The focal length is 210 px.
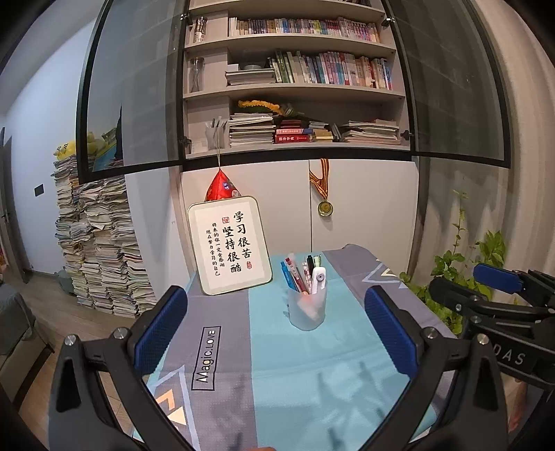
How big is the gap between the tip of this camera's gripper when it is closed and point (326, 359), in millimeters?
277

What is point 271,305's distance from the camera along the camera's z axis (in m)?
0.47

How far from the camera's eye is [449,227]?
748 millimetres

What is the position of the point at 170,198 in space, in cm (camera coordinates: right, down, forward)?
(-42.2, -10.8, 74.9)

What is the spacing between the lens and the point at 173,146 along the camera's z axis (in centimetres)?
72.5

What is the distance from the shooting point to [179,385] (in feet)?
0.81

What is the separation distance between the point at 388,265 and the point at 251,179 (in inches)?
30.49

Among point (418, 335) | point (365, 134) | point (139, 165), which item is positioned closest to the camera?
point (418, 335)

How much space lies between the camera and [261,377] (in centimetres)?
28.1

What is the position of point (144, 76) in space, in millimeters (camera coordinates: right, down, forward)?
(-527, -592, 551)

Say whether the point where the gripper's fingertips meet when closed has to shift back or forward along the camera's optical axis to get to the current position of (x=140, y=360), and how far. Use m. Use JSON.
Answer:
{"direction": "back", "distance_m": 0.075}

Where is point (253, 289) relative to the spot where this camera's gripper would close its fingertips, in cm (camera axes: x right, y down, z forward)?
(-6.6, 12.9, 40.2)

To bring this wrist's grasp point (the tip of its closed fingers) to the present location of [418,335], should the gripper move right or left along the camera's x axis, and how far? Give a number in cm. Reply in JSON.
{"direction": "right", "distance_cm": 5.6}

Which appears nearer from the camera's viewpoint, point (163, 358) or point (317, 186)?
point (163, 358)

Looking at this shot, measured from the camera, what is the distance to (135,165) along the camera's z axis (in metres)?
0.48

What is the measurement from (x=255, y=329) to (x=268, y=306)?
3.07 inches

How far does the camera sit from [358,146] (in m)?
0.81

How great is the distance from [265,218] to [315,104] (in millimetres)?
673

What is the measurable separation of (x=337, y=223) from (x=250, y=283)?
1.627 feet

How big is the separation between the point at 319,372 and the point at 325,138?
844mm

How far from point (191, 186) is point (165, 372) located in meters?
0.69

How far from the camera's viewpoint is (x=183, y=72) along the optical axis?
0.66m

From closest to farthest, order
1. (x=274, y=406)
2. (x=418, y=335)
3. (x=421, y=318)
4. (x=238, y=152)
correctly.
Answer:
(x=418, y=335) < (x=274, y=406) < (x=421, y=318) < (x=238, y=152)

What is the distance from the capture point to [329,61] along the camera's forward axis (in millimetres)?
784

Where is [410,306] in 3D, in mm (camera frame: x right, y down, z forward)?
(304, 185, 399)

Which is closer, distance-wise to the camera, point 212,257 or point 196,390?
point 196,390

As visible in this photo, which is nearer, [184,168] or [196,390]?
[196,390]
